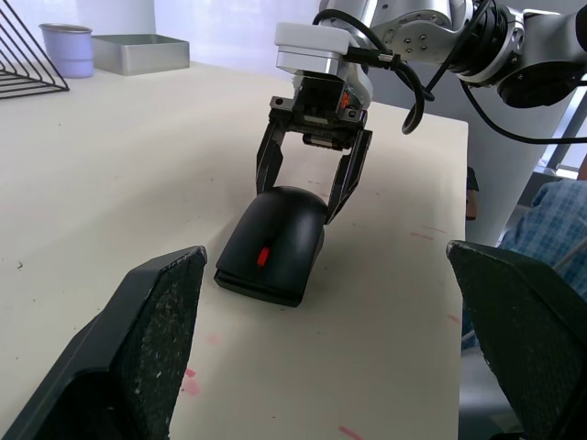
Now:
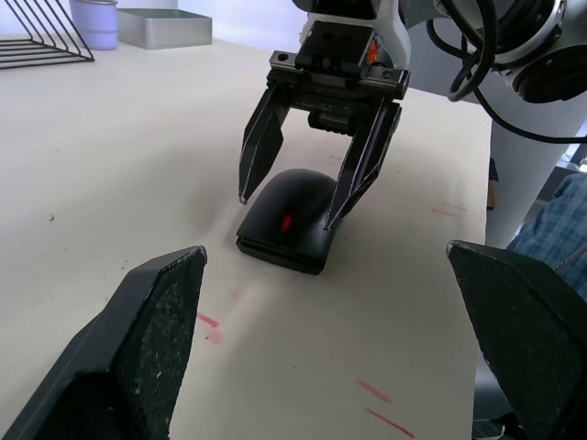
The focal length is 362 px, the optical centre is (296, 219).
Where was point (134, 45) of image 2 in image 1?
[111, 71]
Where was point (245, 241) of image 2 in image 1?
[222, 276]
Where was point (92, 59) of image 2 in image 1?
[66, 88]
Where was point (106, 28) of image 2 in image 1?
[82, 57]
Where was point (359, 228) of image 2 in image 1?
[338, 256]
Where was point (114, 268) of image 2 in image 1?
[85, 313]
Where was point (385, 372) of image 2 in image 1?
[366, 411]
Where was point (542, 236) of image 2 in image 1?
[523, 245]
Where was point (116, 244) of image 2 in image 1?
[87, 287]
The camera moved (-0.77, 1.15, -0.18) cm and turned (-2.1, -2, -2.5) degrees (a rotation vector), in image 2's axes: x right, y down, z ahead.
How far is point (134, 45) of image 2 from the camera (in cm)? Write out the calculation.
In image 1: (111, 71)
Lens distortion: small
Without the rotation = (111, 71) rotated by (2.1, 2, 2.5) degrees = (131, 50)
Disparity in y = 50 − 45 = 5 px, too small to triangulate
Estimated depth ≈ 67.7 cm
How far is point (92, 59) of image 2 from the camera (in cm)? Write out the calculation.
In image 1: (66, 88)
Lens distortion: small
Without the rotation = (66, 88) rotated by (2.1, 2, 2.5) degrees = (86, 66)
Disparity in y = 66 − 59 = 7 px, too small to triangulate
Estimated depth ≈ 54.2 cm
